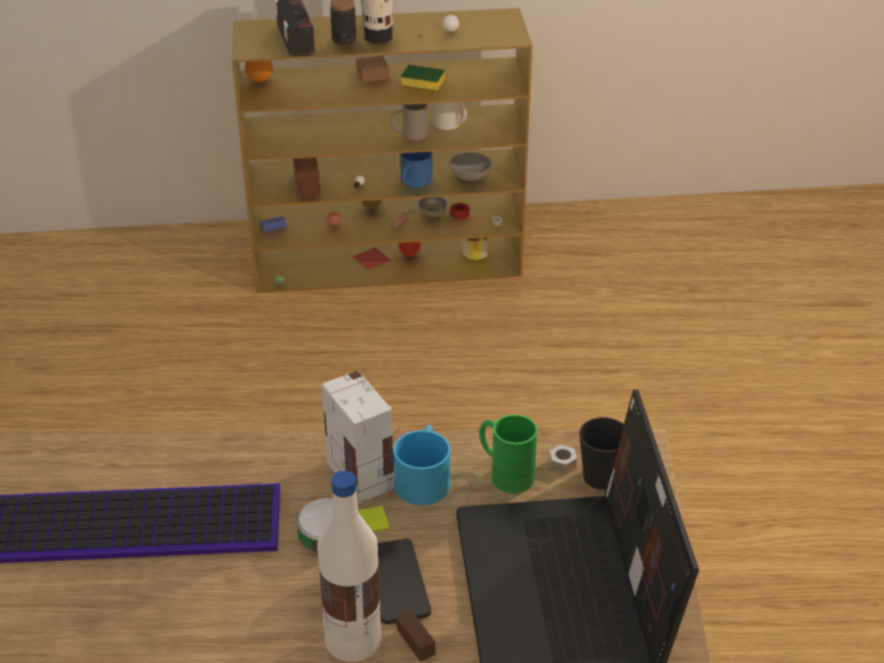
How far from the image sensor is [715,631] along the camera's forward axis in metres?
3.046

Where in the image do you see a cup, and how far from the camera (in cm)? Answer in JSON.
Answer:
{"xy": [599, 449], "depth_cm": 204.4}

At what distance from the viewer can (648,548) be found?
73.22 inches

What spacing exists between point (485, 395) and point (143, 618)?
1.855m

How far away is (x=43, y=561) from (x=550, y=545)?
727 mm

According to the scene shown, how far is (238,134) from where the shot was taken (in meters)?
4.148

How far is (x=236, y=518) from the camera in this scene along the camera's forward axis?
2.033 meters

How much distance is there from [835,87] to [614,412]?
1.387m

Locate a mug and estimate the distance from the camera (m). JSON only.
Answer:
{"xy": [422, 456], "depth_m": 2.128}

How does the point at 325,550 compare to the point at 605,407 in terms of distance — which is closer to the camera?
the point at 325,550

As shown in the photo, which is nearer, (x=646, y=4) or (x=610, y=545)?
(x=610, y=545)

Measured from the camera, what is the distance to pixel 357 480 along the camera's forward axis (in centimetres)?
205.1

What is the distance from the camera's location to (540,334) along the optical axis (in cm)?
387.6

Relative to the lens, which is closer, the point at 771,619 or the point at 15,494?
the point at 15,494

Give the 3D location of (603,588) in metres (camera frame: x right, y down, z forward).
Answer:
(0.225, 0.359, 1.932)

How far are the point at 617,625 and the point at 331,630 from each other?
15.29 inches

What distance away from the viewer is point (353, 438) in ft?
6.585

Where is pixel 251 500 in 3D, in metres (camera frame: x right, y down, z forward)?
(-0.283, 0.252, 2.063)

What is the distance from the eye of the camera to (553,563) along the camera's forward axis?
1970 mm
